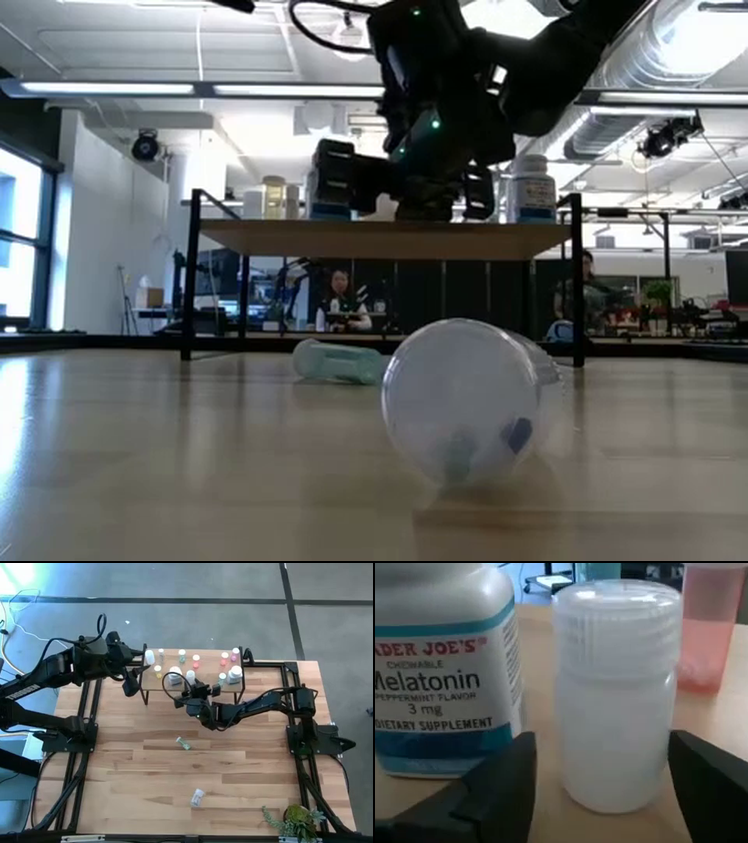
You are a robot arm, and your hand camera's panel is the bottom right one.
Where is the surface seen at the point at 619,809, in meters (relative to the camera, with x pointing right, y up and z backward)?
(0.016, -0.030, -0.103)

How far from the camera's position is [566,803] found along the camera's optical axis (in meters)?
0.11

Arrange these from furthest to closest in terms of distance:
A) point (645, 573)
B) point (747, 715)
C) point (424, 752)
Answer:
point (645, 573) > point (747, 715) > point (424, 752)

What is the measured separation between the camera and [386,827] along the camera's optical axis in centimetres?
3.7

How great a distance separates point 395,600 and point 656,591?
6.3cm

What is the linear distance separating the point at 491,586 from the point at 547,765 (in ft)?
0.20

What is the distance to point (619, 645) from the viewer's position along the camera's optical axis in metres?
0.08

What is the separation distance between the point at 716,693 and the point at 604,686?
0.10m

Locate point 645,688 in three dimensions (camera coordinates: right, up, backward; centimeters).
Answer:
(2.0, 0.3, -8.2)

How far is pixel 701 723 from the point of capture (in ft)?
0.47

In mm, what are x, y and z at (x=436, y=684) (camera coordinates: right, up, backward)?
(-34, 5, -99)

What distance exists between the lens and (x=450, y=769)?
117 millimetres

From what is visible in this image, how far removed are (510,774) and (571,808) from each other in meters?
0.04

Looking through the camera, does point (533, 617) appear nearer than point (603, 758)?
No

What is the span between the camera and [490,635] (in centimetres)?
9.5

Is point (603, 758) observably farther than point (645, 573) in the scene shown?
No

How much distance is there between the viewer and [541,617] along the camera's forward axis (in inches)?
9.85

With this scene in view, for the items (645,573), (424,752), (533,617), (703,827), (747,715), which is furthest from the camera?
(645,573)

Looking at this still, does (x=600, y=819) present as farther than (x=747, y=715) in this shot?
No

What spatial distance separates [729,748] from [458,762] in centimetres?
9.5

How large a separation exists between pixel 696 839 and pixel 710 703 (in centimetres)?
8.1

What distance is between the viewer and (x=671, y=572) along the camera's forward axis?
286.0cm

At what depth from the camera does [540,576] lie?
3.77 metres
